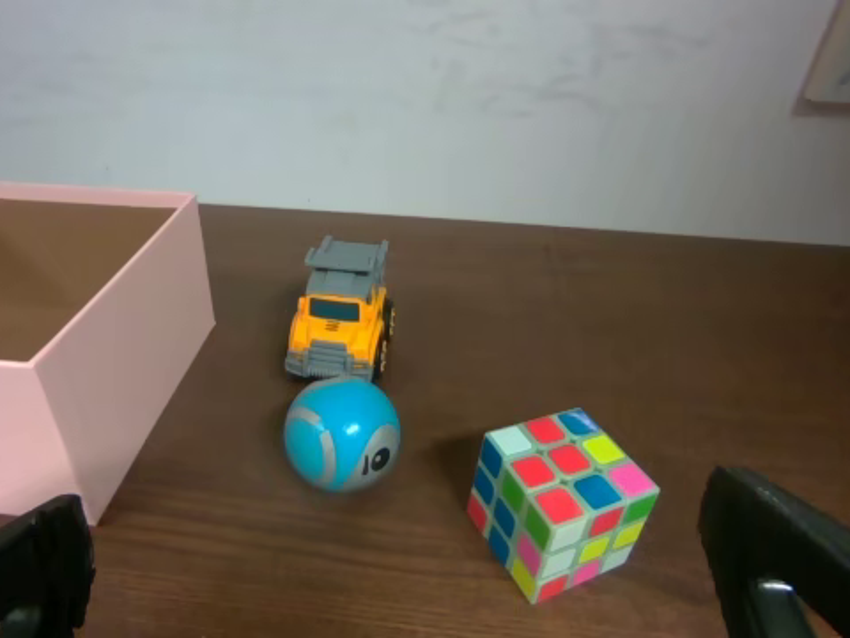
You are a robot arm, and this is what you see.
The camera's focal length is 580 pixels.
Operator: A laser rangefinder at the camera fires one pulse that strikes both the multicoloured plastic puzzle cube near (562, 495) and the yellow toy truck near (342, 328). Does the reflection off the multicoloured plastic puzzle cube near (562, 495) come back earlier?
Robot: yes
Operator: To switch this shot from landscape to portrait, suppose you rotate it a quarter turn to the left, counterclockwise. Would the blue ball near (342, 422) then sit below or above the multicoloured plastic puzzle cube near (562, 495)?
Robot: below
Operator: Which side of the frame, left or right, would you cut away to lose the blue ball near (342, 422) while keeping the multicoloured plastic puzzle cube near (562, 495)?
Robot: left
Operator: Would a line sliding down from the top of the photo reach the yellow toy truck near (342, 328) before the multicoloured plastic puzzle cube near (562, 495)?
Robot: yes
